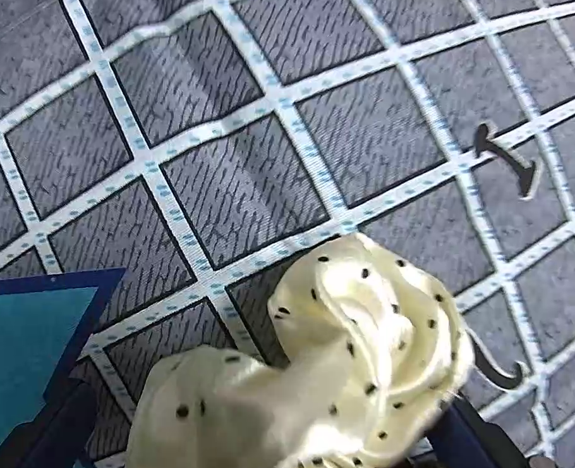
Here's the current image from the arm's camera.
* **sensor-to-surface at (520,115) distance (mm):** 113
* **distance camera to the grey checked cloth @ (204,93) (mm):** 104
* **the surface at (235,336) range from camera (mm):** 105
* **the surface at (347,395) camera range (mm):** 83
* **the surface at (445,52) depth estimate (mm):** 111
